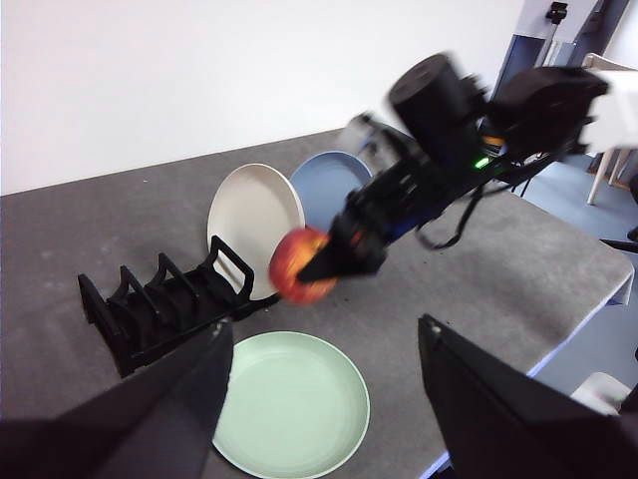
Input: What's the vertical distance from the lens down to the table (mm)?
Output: approx. 502 mm
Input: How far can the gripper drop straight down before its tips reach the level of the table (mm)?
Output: approx. 402 mm
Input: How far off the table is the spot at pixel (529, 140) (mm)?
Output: approx. 365 mm
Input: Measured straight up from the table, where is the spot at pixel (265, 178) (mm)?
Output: approx. 166 mm
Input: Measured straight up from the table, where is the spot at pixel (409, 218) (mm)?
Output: approx. 279 mm
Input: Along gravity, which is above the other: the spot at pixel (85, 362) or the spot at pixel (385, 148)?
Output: the spot at pixel (385, 148)
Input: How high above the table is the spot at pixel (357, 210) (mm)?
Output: approx. 273 mm
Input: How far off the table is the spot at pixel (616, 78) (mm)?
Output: approx. 417 mm
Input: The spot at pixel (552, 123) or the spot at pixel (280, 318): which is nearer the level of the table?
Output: the spot at pixel (280, 318)
